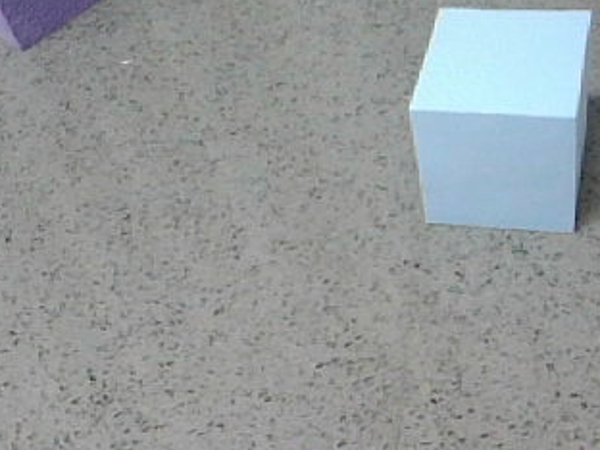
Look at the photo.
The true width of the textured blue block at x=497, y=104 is 61 millimetres.
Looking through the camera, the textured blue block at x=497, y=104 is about 334 millimetres away.
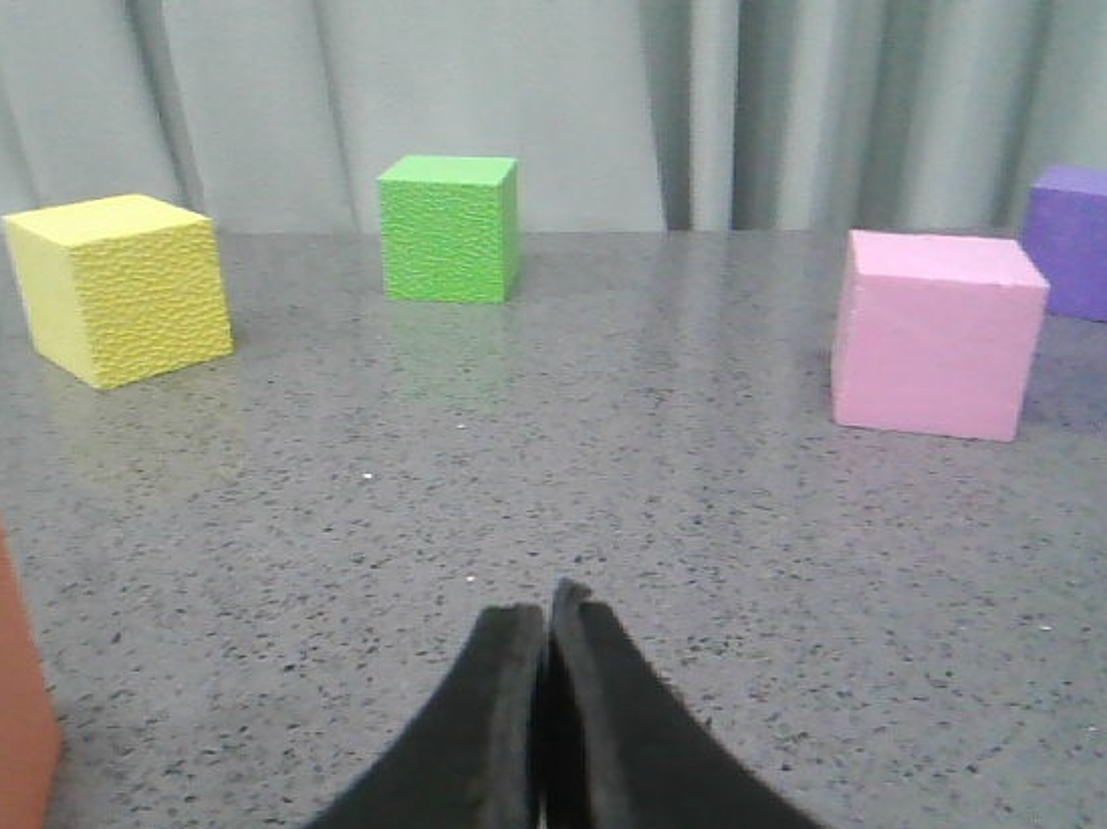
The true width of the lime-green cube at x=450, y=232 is 68 millimetres.
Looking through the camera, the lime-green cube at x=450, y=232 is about 484 millimetres away.
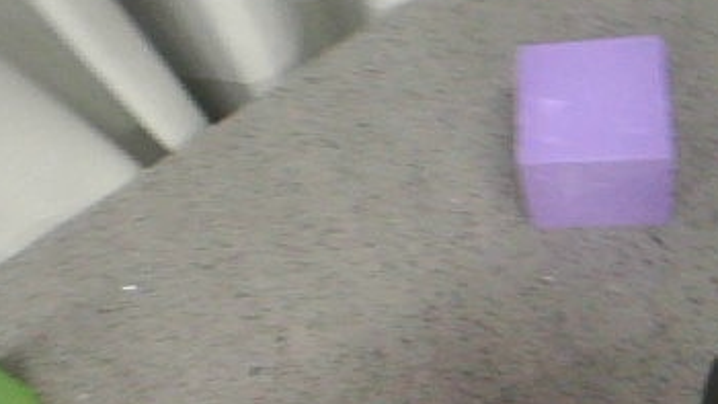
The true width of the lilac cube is 60 millimetres.
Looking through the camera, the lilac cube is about 405 millimetres away.
